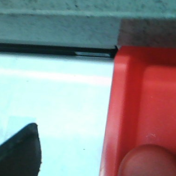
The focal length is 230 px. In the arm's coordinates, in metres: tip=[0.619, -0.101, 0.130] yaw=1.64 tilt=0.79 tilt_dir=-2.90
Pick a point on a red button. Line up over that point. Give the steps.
Red button: at (152, 170)
Going straight down, the gripper lands at: (127, 144)
Offset right in the picture ≈ 0.014 m
Offset up in the picture ≈ -0.014 m
Picture right, in the arm's axes = (cos(yaw), sin(yaw)) = (cos(1.64), sin(1.64)) = (-0.069, 0.998)
Picture up, in the arm's axes = (-sin(yaw), cos(yaw)) = (-0.998, -0.069)
Move = offset right × picture right + offset up × picture up = 0.014 × (-0.069, 0.998) + (-0.014) × (-0.998, -0.069) = (0.013, 0.015) m
Target = tip + move = (0.619, -0.101) + (0.013, 0.015) = (0.632, -0.086) m
Length of the move = √(0.013² + 0.015²) = 0.01985 m
Lined up already (within 0.02 m)? 0.01985 < 0.02, so yes
